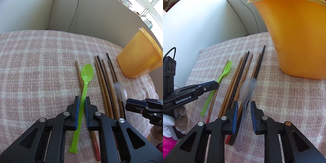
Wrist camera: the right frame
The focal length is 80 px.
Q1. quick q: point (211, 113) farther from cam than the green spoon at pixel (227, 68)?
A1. Nope

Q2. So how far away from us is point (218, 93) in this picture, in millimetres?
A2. 183

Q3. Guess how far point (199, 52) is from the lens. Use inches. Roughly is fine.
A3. 14

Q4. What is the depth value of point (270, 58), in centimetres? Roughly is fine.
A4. 16

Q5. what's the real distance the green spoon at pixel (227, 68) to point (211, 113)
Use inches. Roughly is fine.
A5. 5

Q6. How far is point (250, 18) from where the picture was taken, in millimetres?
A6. 326

